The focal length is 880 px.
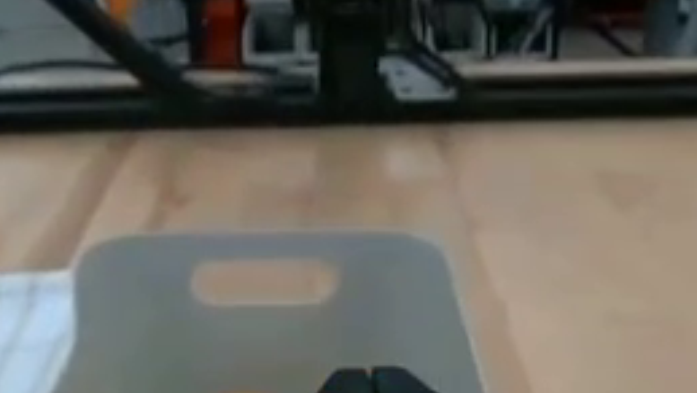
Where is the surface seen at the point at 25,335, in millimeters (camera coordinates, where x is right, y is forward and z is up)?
(-148, 387, -63)

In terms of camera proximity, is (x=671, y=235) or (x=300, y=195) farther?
(x=300, y=195)

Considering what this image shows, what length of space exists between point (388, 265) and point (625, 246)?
8.83 inches

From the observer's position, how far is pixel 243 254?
328 mm

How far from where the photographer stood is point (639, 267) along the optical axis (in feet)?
1.55

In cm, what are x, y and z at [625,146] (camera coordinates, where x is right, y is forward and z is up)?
(19.7, 64.9, 3.5)

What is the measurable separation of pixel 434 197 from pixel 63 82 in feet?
1.26

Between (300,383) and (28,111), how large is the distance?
1.461ft

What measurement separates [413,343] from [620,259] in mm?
207

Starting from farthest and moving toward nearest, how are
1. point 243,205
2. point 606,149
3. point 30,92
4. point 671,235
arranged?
point 30,92
point 606,149
point 243,205
point 671,235

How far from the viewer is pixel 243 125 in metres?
0.70

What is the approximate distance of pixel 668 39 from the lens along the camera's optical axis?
2.38 meters

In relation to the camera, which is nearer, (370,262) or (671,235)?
(370,262)

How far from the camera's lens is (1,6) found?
3.53 metres

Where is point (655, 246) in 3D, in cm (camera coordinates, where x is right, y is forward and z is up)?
(16.9, 49.8, -2.8)

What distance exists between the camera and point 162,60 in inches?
27.30

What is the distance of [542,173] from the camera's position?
60.0 cm

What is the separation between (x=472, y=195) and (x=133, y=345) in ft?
0.96

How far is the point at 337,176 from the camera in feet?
1.96

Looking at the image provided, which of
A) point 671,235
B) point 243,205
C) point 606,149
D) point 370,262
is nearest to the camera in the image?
point 370,262

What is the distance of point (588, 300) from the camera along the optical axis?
44.3 cm

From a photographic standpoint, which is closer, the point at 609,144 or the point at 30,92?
the point at 609,144

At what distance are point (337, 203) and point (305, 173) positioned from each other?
55 mm
